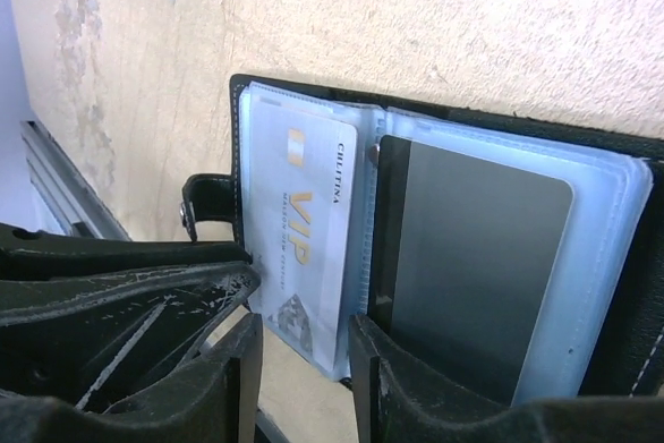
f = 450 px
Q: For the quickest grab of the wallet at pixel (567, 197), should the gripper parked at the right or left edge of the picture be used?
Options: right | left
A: right
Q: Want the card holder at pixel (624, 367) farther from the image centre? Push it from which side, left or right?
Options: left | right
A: left
